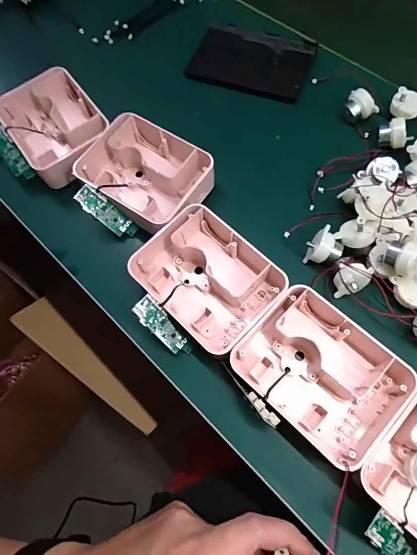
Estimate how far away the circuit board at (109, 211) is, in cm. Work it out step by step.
Edges: (78, 191), (134, 235)
Physical size ≈ 7.6 cm
Size in pixels = √((134 - 78)² + (235 - 191)²) = 71 px
Focal length ≈ 370 px
Distance from the camera = focal length × physical size / size in pixels = 370 × 7.6 / 71 = 39.6 cm
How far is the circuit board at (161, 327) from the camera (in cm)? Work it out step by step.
Edges: (140, 299), (188, 354)
Physical size ≈ 6.6 cm
Size in pixels = √((188 - 140)² + (354 - 299)²) = 73 px
Distance from the camera = focal length × physical size / size in pixels = 370 × 6.6 / 73 = 33.5 cm
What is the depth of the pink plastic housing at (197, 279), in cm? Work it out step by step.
Edges: (159, 230), (255, 323)
Physical size ≈ 12.9 cm
Size in pixels = √((255 - 159)² + (323 - 230)²) = 134 px
Distance from the camera = focal length × physical size / size in pixels = 370 × 12.9 / 134 = 35.6 cm
